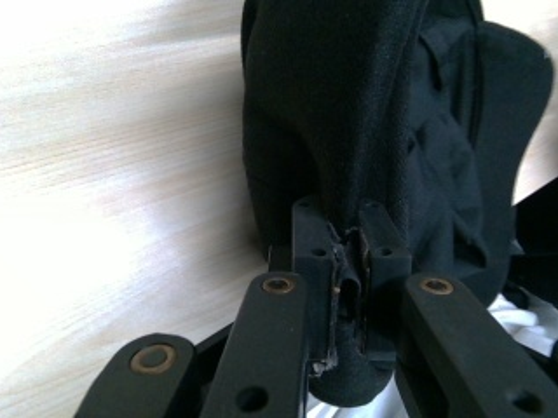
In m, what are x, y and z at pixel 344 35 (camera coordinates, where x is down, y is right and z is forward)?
(-0.042, 0.016, 0.090)

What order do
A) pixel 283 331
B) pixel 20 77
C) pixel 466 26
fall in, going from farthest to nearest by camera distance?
1. pixel 466 26
2. pixel 20 77
3. pixel 283 331

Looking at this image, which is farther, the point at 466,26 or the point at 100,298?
the point at 466,26

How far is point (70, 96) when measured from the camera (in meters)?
0.166

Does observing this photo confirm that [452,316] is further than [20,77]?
No

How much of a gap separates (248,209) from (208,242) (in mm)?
29

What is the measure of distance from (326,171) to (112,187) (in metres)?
0.118

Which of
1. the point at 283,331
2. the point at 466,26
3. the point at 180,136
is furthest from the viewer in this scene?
the point at 466,26

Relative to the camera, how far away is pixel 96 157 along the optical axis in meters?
0.175

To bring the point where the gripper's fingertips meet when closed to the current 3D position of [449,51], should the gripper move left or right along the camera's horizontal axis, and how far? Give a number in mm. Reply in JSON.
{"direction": "right", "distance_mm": 106}

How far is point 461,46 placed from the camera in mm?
271

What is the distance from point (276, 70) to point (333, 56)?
2.2 cm

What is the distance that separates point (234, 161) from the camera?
0.209 meters

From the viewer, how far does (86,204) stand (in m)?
0.176

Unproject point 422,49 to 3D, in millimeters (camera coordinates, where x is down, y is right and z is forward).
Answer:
(-110, 99, 253)

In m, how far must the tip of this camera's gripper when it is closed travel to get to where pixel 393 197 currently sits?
0.032

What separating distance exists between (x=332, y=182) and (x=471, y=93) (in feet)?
0.770

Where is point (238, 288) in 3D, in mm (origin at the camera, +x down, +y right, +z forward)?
(46, -23, 222)

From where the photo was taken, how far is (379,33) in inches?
3.44

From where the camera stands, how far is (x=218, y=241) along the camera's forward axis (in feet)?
0.695

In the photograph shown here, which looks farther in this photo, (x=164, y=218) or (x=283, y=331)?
(x=164, y=218)

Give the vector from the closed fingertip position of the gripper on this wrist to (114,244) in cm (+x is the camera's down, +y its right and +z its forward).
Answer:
(0.9, -9.5, 7.2)

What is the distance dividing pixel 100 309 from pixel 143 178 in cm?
6.6

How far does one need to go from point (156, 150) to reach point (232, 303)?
0.096 m

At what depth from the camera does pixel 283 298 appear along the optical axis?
0.226 ft

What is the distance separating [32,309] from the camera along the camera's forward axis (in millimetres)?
171

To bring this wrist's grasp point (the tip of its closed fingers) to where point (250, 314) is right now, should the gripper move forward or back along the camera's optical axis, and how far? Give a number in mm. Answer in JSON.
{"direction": "back", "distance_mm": 48}
